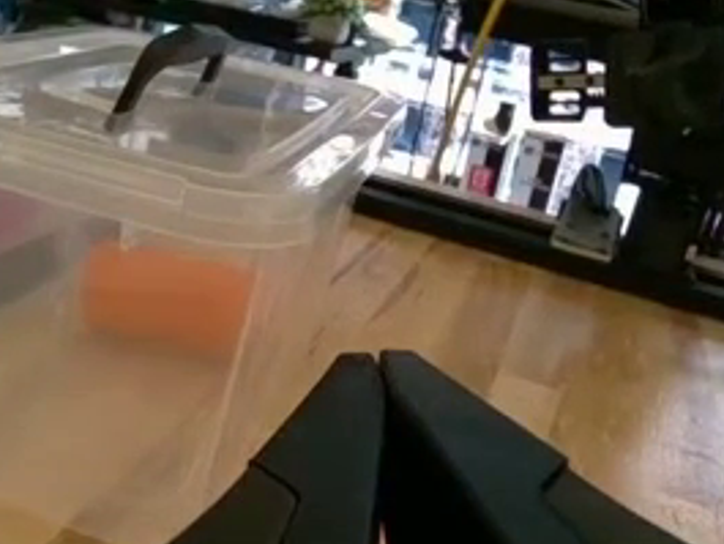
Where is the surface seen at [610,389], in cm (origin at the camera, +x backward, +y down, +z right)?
(-58.4, 7.4, 15.6)

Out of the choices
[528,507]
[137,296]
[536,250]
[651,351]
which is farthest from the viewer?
[536,250]

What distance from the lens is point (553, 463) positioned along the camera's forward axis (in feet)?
0.249

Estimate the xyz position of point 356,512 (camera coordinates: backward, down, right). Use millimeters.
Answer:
(-66, 18, -1)

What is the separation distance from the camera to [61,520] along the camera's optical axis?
0.335 metres

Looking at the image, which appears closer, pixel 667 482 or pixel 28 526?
pixel 28 526

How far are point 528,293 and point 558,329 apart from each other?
61 mm

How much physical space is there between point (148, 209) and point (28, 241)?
55mm

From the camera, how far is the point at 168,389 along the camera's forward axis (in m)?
0.327

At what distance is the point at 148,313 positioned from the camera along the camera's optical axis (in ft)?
1.028

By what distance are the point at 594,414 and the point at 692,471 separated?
0.209 feet

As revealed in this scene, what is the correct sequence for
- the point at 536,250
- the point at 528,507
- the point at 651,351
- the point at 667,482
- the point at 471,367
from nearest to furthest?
the point at 528,507 → the point at 667,482 → the point at 471,367 → the point at 651,351 → the point at 536,250

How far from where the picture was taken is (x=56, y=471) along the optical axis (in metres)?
0.344

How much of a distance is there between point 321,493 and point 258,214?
0.215 m

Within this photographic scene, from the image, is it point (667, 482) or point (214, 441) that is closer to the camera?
point (214, 441)

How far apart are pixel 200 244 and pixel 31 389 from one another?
0.104 meters

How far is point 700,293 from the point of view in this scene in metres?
0.771

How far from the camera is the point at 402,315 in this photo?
2.023ft

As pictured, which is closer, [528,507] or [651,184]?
[528,507]

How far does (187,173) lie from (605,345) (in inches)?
17.53

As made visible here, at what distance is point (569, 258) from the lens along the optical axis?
0.787m

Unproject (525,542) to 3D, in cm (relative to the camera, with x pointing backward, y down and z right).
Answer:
(-6.3, 1.9, 1.1)

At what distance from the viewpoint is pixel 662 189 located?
75.5 cm
